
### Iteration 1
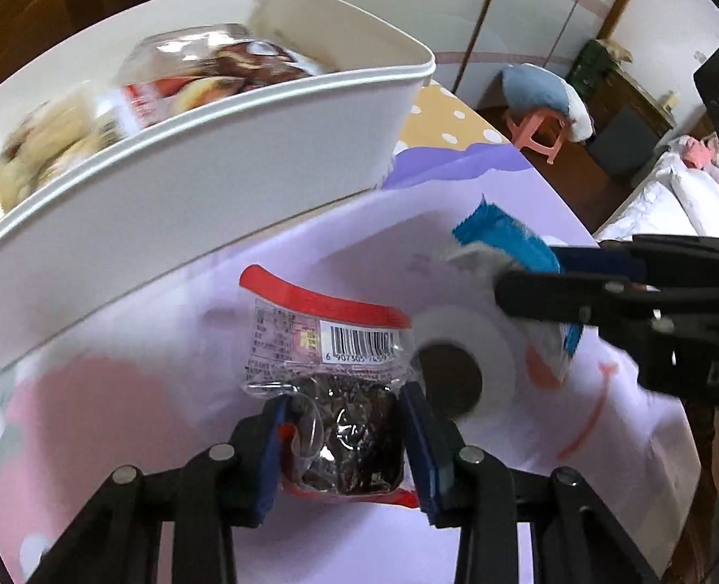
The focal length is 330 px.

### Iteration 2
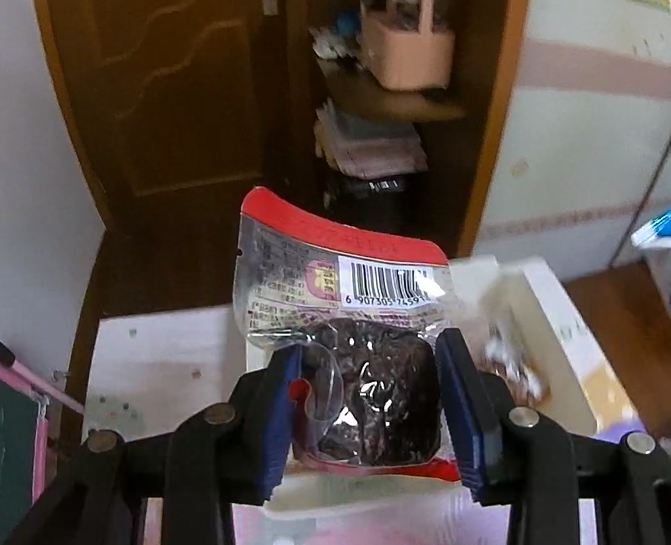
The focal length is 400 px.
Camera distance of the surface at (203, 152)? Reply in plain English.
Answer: From where the picture was taken, the surface at (203, 152) is about 139.3 centimetres away.
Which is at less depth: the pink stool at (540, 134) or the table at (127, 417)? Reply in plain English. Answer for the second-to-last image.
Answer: Weighing the pink stool at (540, 134) against the table at (127, 417) for camera distance, the nearer is the table.
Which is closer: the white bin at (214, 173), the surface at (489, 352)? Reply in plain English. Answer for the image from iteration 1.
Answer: Comparing how far the white bin at (214, 173) and the surface at (489, 352) are from the camera, the nearer is the white bin at (214, 173).
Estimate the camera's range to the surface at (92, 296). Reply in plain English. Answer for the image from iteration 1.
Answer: The camera is separated from the surface at (92, 296) by 12.1 centimetres.
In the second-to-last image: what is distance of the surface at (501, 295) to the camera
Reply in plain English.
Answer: Measured from the camera, the surface at (501, 295) is 11.7 centimetres away.
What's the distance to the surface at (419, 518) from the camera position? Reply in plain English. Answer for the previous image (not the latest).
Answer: The surface at (419, 518) appears at a camera distance of 12.0 centimetres.
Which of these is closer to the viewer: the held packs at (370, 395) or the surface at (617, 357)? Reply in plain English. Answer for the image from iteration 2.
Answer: Weighing the held packs at (370, 395) against the surface at (617, 357) for camera distance, the nearer is the held packs at (370, 395).
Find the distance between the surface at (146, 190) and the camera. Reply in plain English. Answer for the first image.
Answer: Looking through the camera, the surface at (146, 190) is about 9.6 centimetres away.
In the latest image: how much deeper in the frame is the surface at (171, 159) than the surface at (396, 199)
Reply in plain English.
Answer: From the camera, the surface at (171, 159) is more distant than the surface at (396, 199) by 18.5 centimetres.
